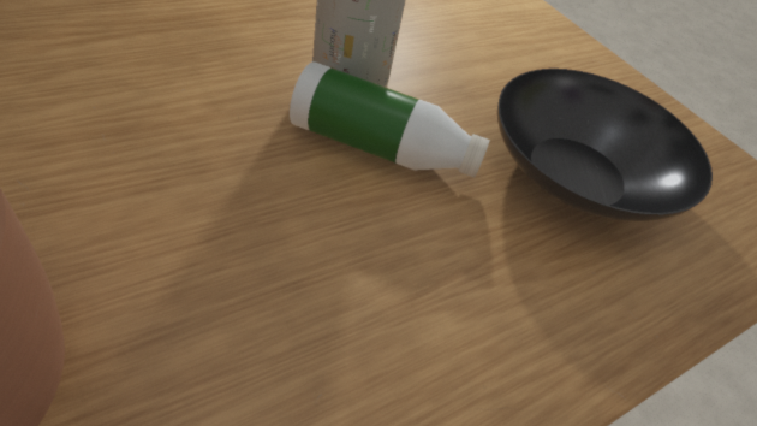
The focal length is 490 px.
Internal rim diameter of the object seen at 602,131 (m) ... 0.163 meters
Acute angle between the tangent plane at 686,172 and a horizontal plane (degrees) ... 53°
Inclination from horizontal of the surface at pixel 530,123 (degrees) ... 35°
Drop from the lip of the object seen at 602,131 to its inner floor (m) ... 0.043 meters
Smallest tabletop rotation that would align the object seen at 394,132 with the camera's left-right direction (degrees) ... 20°
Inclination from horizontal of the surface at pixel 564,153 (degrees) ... 0°
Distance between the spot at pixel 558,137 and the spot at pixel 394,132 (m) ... 0.172 meters
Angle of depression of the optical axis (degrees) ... 49°
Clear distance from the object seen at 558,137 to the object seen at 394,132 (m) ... 0.011 meters
